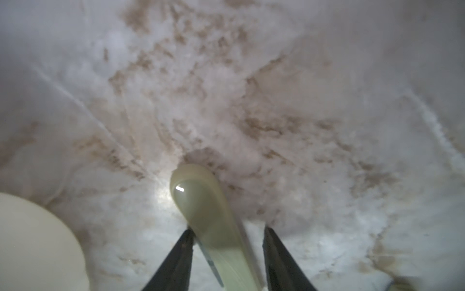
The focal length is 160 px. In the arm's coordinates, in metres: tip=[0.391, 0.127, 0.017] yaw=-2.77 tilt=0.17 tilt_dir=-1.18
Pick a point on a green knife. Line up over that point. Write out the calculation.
Green knife: at (198, 199)
Where the gripper would land: (230, 238)
Gap right in the picture ≈ -0.016 m
Gap up in the picture ≈ 0.029 m
Picture right, in the arm's axes = (cos(yaw), sin(yaw)) = (cos(-2.77), sin(-2.77)) = (-0.932, -0.363)
Picture up, in the arm's axes = (-sin(yaw), cos(yaw)) = (0.363, -0.932)
Move = gap right × picture right + gap up × picture up = -0.016 × (-0.932, -0.363) + 0.029 × (0.363, -0.932) = (0.025, -0.021) m
Goal = tip + move = (0.391, 0.127) + (0.025, -0.021) = (0.416, 0.106) m
Distance to move = √(0.025² + (-0.021)²) = 0.033 m
Lined up already (within 0.02 m)? 0.033 ≥ 0.02, so no
